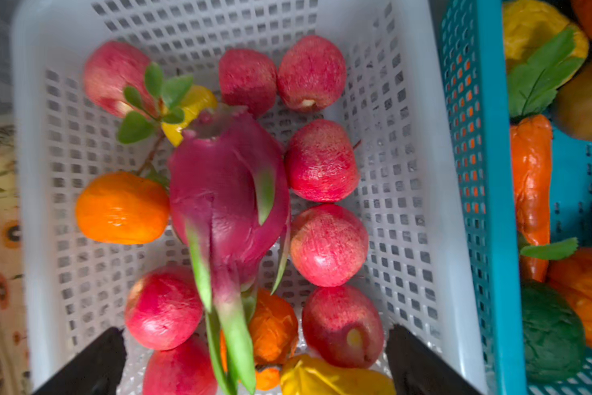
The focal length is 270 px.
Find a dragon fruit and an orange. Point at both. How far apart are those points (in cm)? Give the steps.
Dragon fruit: pixel (231, 207), depth ≈ 16.4 cm
Orange: pixel (121, 208), depth ≈ 18.0 cm
Difference across the image ≈ 7.5 cm
Depth difference = 18.0 − 16.4 = 1.6 cm
Straight-line distance = √(difference across the image² + depth difference²) = √(7.5² + 1.6²) = 7.7 cm
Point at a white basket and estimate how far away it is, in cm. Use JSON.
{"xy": [185, 7], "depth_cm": 19.9}
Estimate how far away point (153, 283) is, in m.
0.215
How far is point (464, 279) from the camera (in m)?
0.146
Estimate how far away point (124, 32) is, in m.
0.211
